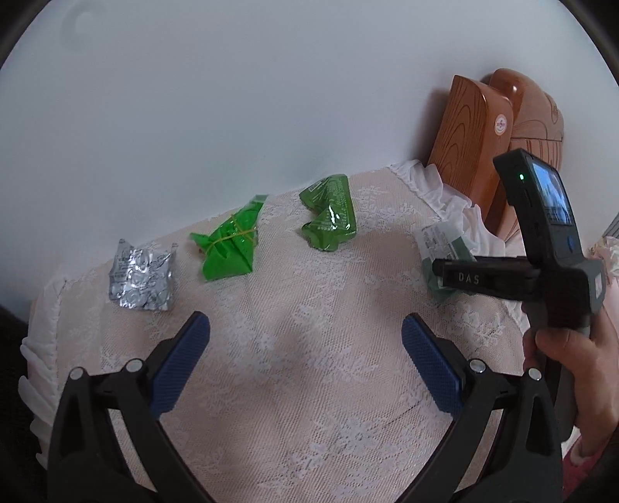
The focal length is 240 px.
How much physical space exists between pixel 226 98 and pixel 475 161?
0.34 m

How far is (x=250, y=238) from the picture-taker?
9.07 inches

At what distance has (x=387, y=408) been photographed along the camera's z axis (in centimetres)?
15.9

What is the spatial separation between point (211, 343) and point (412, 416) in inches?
7.45

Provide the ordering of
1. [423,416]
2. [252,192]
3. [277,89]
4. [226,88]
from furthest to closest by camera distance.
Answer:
1. [252,192]
2. [277,89]
3. [226,88]
4. [423,416]

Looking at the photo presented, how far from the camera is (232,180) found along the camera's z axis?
0.875 ft

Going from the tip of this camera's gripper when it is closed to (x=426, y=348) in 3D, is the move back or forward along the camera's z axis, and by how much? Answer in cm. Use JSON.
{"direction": "back", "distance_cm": 4.6}

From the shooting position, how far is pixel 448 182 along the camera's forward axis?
33.2 cm

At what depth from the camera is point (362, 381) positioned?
0.18 meters

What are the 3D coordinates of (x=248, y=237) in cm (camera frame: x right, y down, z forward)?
(-5.5, -1.4, 22.8)

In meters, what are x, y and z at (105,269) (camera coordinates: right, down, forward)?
(-0.265, 0.023, 0.233)

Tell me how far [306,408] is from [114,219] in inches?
11.33

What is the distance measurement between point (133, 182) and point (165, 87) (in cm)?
10.8

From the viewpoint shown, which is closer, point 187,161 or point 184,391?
point 184,391

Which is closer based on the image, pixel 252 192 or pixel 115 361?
pixel 115 361

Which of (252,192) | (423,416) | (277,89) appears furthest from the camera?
(252,192)

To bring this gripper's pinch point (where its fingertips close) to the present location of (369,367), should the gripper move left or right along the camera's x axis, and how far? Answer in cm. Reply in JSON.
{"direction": "right", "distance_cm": 5.5}

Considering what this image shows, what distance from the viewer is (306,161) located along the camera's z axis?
0.29 m

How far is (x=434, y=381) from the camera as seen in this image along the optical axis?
7.3cm

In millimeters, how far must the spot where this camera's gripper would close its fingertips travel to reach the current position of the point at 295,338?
81

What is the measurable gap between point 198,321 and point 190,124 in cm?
19.8

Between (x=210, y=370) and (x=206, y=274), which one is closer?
(x=210, y=370)

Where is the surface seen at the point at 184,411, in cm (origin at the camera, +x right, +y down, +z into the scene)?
(-10.3, 13.6, 15.2)

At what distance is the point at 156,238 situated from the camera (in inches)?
10.44

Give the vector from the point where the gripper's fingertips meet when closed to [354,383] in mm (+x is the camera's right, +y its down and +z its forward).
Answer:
(41, 74, 44)

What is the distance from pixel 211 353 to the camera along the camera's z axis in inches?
7.35

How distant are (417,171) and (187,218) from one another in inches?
14.03
